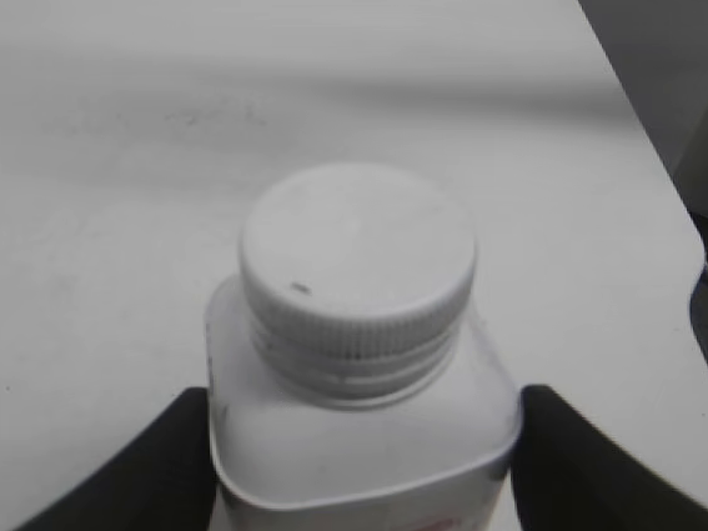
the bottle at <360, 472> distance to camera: 9.9 cm
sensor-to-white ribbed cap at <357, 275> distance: 9.4 cm
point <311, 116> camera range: 34.9 cm
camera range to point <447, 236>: 10.1 cm
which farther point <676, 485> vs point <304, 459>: Point <676, 485>
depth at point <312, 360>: 9.5 cm
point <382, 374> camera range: 9.5 cm
